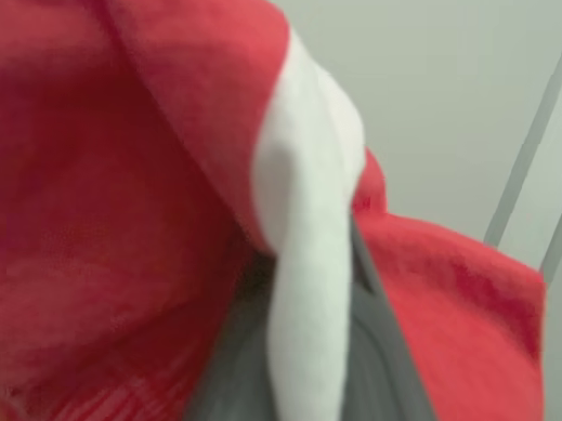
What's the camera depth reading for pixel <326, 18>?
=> Maybe 0.692 m.
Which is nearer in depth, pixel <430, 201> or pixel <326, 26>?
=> It looks like pixel <326, 26> is nearer.
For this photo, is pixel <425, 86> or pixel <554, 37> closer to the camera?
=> The nearer one is pixel <425, 86>.
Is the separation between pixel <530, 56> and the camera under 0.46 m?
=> No.
